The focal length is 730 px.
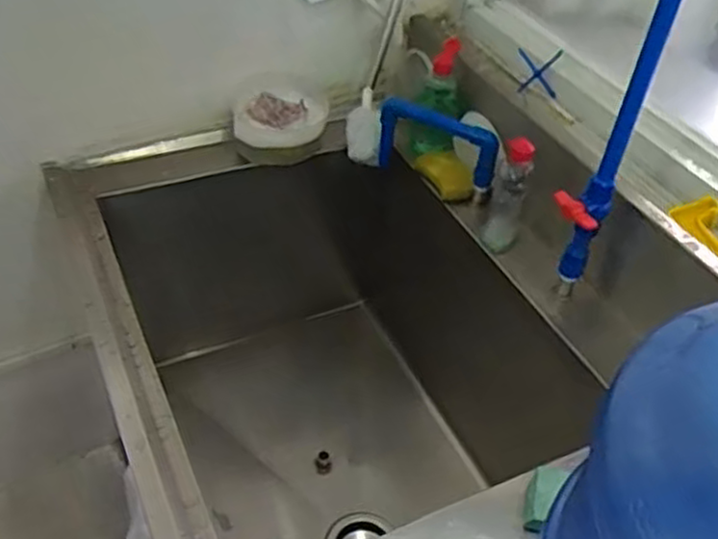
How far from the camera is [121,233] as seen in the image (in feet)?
3.293

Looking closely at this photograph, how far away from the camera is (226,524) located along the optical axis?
1.025 meters

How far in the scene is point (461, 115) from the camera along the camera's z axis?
1041 millimetres

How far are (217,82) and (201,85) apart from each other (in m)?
0.023

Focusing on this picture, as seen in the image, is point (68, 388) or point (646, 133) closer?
point (646, 133)

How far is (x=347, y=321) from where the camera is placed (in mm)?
1290

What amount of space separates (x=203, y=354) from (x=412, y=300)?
1.216 ft

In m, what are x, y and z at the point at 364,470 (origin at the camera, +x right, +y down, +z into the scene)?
(0.008, 0.309, 1.121)

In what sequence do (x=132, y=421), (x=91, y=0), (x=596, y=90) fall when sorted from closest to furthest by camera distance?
(x=132, y=421) < (x=91, y=0) < (x=596, y=90)

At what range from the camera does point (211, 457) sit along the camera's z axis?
1111mm

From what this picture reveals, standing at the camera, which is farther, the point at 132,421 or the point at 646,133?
the point at 646,133

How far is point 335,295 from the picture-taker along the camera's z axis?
125.8cm

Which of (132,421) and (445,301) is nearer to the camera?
(132,421)

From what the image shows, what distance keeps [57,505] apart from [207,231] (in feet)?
2.221

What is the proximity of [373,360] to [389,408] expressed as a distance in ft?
0.292

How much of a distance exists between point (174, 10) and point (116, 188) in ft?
0.815

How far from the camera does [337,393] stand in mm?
1283

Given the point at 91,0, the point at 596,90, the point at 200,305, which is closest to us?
the point at 91,0

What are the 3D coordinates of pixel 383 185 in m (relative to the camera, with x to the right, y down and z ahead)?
(0.037, -0.128, 1.110)

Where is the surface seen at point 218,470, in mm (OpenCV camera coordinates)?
(-211, 302, 1094)

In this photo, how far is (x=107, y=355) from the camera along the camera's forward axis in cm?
76.8

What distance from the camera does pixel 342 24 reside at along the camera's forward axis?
3.608 ft

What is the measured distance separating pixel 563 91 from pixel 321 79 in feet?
1.251
